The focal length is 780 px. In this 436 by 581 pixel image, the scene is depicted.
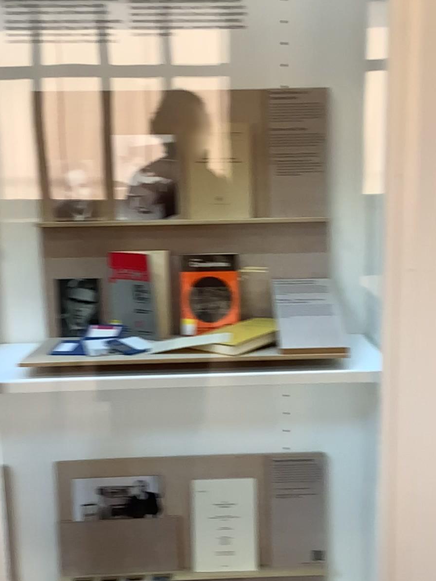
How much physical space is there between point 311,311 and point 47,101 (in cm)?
82

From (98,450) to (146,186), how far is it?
0.73 metres

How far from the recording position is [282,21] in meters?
1.89

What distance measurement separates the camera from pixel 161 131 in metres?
1.92

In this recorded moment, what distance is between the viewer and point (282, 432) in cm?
207

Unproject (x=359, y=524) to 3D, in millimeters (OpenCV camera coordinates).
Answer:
(384, 635, 2095)

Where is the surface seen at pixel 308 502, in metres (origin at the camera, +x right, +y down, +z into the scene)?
(0.24, 0.57, 2.07)

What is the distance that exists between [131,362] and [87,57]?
2.47 ft

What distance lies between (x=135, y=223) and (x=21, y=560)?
3.17 feet

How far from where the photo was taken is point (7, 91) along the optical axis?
1901 millimetres

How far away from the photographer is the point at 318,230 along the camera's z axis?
197 centimetres

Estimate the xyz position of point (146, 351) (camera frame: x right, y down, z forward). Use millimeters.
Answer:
(-158, 136, 1732)

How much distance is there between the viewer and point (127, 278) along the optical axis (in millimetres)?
1896

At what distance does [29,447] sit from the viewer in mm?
2072

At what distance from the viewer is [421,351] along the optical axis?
1.65 meters

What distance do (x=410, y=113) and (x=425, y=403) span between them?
613 mm

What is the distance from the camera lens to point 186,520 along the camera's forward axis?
2.08 meters
